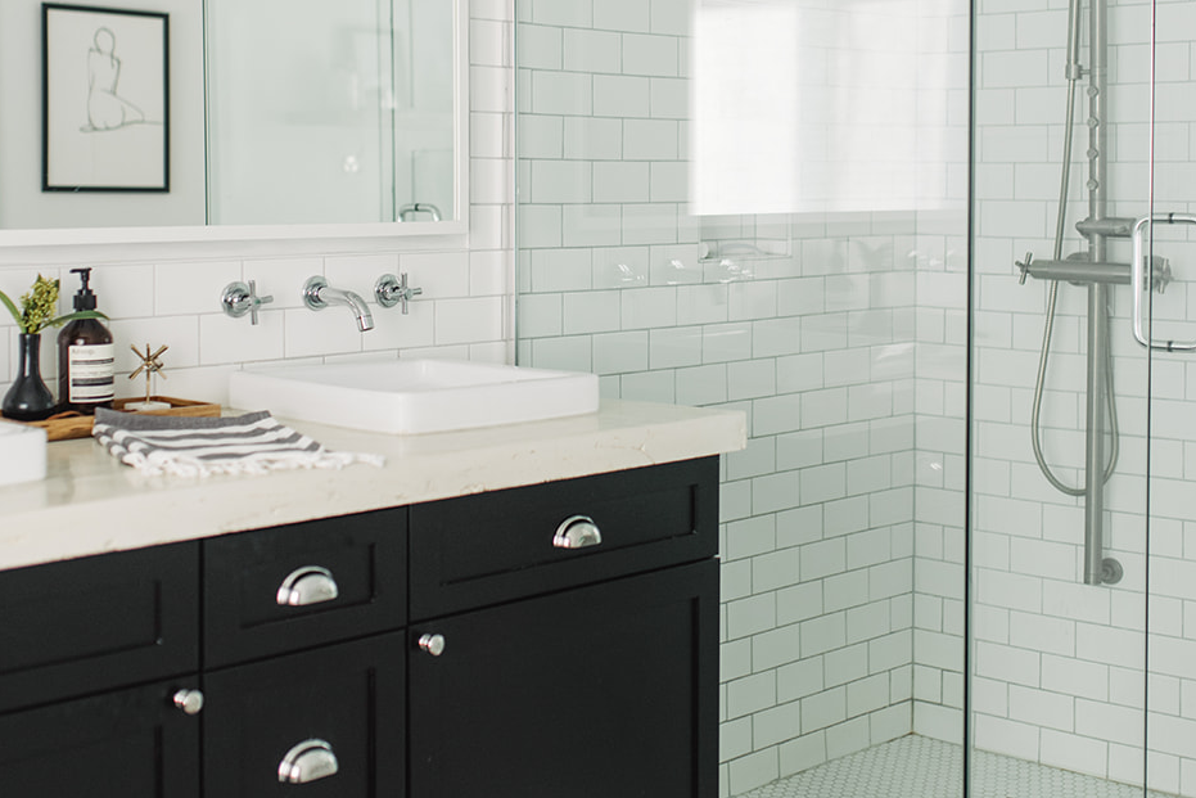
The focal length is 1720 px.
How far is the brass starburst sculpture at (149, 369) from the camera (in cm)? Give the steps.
Opposite edges: (149, 344), (143, 400)
True size ≈ 9.1 cm
Size in pixels = sqrt((149 - 143)^2 + (400 - 344)^2) = 56 px
Distance from the camera = focal length * true size / size in pixels = 1720 * 9.1 / 56 = 279.5 cm
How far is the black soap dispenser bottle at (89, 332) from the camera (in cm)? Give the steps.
Opposite edges: (84, 268), (88, 413)
True size ≈ 22.3 cm
Size in pixels = sqrt((88 - 84)^2 + (413 - 268)^2) = 145 px
Distance from the camera = focal length * true size / size in pixels = 1720 * 22.3 / 145 = 264.5 cm
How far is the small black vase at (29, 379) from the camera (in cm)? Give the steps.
Opposite edges: (40, 333), (19, 421)
True size ≈ 13.4 cm
Size in pixels = sqrt((40 - 19)^2 + (421 - 333)^2) = 90 px
Distance from the camera = focal length * true size / size in pixels = 1720 * 13.4 / 90 = 256.1 cm
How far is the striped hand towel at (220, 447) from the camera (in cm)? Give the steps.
Opposite edges: (109, 451), (381, 457)
True size ≈ 37.0 cm
Size in pixels = sqrt((381 - 109)^2 + (457 - 451)^2) = 272 px
Distance from the camera = focal length * true size / size in pixels = 1720 * 37.0 / 272 = 234.0 cm
